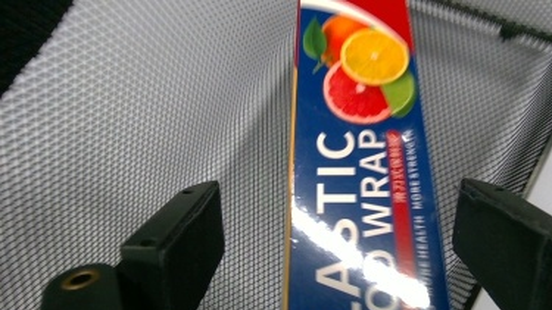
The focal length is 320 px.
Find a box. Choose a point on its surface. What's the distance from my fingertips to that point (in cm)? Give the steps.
Where the fingertips would meet: at (336, 194), depth ~ 11.2 cm
Box: at (367, 294), depth ~ 9.9 cm
Ahead = object depth - fingertip depth = 9.9 - 11.2 = -1.3 cm
Right of the fingertips ~ 0.9 cm
Down from the fingertips ~ 3.0 cm
Straight-line distance = sqrt(ahead**2 + right**2 + down**2) = sqrt((-1.3)**2 + 0.9**2 + 3.0**2) = 3.4 cm
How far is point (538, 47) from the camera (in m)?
0.21
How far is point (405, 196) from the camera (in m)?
0.11
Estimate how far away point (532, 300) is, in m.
0.07
